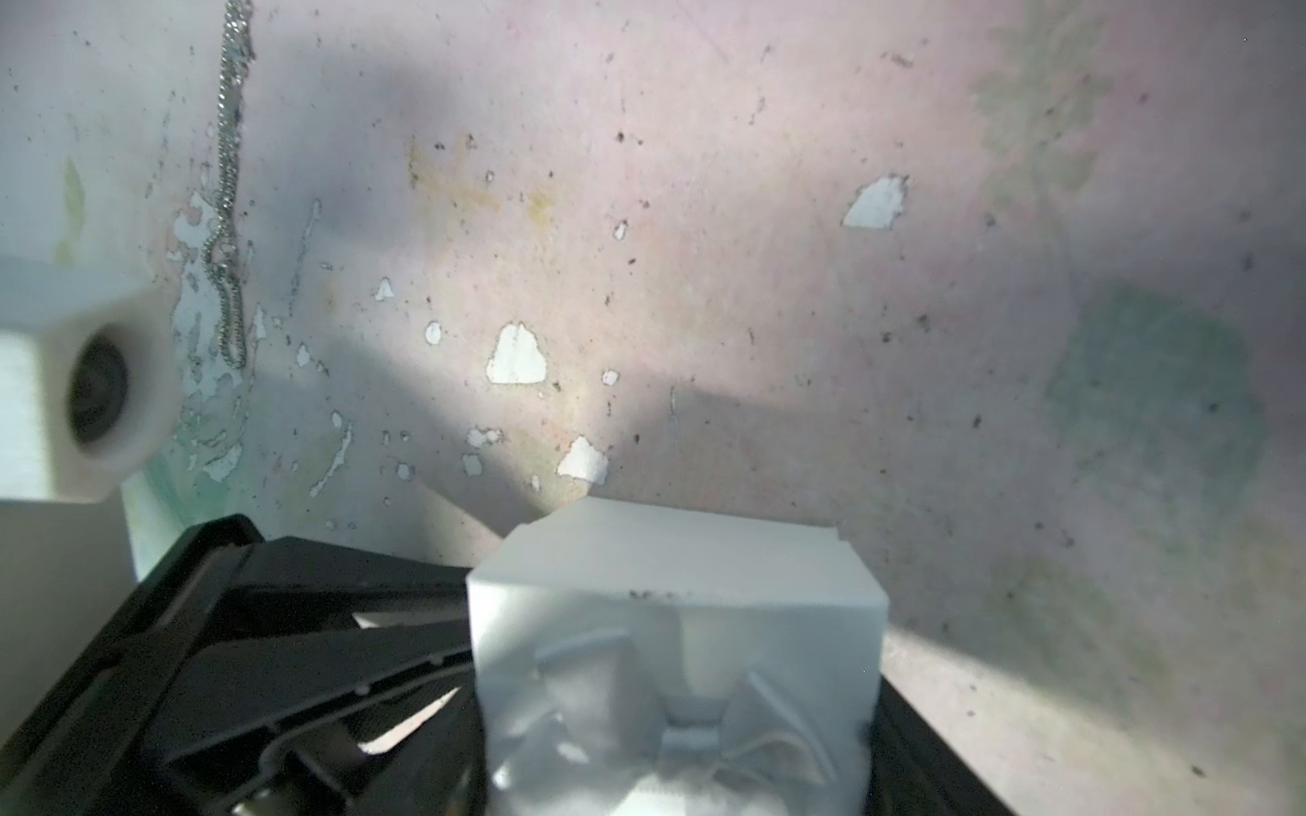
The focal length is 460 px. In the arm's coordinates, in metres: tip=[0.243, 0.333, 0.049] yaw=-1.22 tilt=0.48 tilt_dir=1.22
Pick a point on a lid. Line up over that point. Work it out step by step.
Lid: at (678, 671)
Where the gripper would land: (662, 684)
Offset right in the picture ≈ 0.009 m
Offset up in the picture ≈ 0.017 m
Picture right, in the arm's axes = (cos(yaw), sin(yaw)) = (cos(-1.22), sin(-1.22)) = (0.344, -0.939)
Picture up, in the arm's axes = (-sin(yaw), cos(yaw)) = (0.939, 0.344)
Move = offset right × picture right + offset up × picture up = 0.009 × (0.344, -0.939) + 0.017 × (0.939, 0.344) = (0.019, -0.003) m
Goal = tip + move = (0.243, 0.333) + (0.019, -0.003) = (0.262, 0.330) m
Distance to move = √(0.019² + (-0.003)²) = 0.019 m
Lined up to begin with (within 0.02 m)? 0.019 < 0.02, so yes
